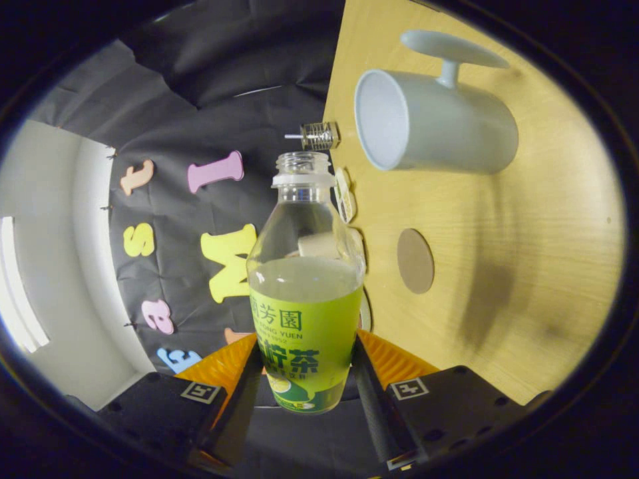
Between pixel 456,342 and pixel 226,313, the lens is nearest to pixel 456,342.
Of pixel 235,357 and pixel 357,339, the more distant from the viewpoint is pixel 357,339.
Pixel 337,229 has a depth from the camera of 9.5 cm.
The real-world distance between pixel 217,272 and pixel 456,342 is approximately 90.4 cm.
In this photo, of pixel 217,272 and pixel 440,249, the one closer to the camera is pixel 440,249.
